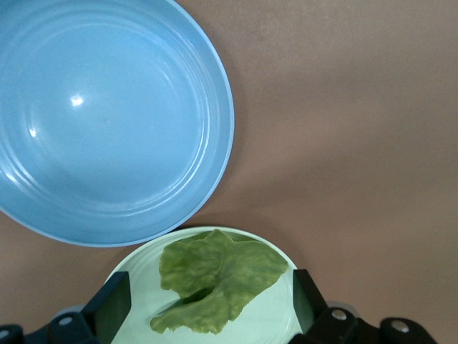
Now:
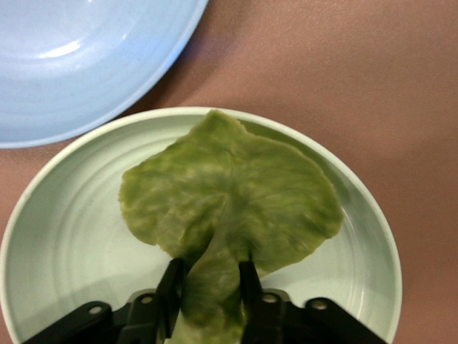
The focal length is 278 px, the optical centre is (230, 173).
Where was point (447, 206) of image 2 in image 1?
[327, 271]
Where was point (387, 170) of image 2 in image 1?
[298, 253]
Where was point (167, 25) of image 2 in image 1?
[196, 190]
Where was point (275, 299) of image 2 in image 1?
on the gripper
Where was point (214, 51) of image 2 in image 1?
[215, 192]
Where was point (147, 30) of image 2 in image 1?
[183, 186]
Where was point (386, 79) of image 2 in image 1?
[300, 210]
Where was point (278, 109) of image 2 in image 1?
[245, 221]
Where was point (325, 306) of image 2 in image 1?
on the gripper
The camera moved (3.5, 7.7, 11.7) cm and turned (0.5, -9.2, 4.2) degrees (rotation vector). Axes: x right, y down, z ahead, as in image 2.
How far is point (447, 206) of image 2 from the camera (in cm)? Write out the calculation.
Match in image 1: (327, 271)
Lens distortion: small
Corrected for the turn = (327, 271) rotated by (-0.5, 9.2, -4.2) degrees = (389, 272)
Disparity in y = 272 − 206 = 66 px
Pixels from centre = 272 − 173 = 99 px
Depth = (focal length × move down − pixels from centre × move ahead) ÷ disparity = (278 × 7.7 − 99 × 11.7) ÷ 66 = (2140.6 − 1158.3) ÷ 66 = 982.3 ÷ 66 = 14.9 cm
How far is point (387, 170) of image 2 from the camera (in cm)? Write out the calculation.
Match in image 1: (298, 253)
Lens distortion: small
Corrected for the turn = (298, 253) rotated by (-0.5, 9.2, -4.2) degrees = (354, 253)
Disparity in y = 253 − 170 = 83 px
Pixels from centre = 253 − 173 = 80 px
Depth = (focal length × move down − pixels from centre × move ahead) ÷ disparity = (278 × 7.7 − 80 × 11.7) ÷ 83 = (2140.6 − 936) ÷ 83 = 1204.6 ÷ 83 = 14.5 cm
